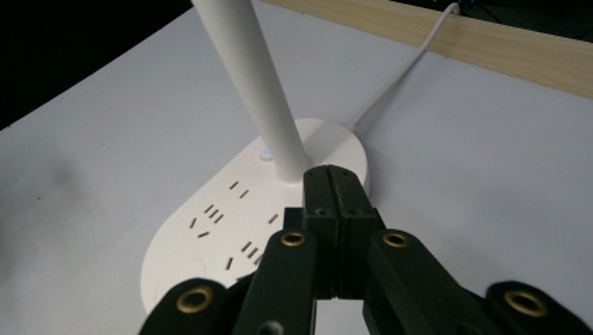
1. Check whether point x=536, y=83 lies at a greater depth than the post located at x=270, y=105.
Yes.
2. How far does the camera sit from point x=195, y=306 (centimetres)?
5.4 cm.
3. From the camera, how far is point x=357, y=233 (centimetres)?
7.6 cm.
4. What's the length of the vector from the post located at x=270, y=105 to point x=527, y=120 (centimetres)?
19.8 cm.
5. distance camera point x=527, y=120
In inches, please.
8.9 in.
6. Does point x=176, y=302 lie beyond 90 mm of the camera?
No.
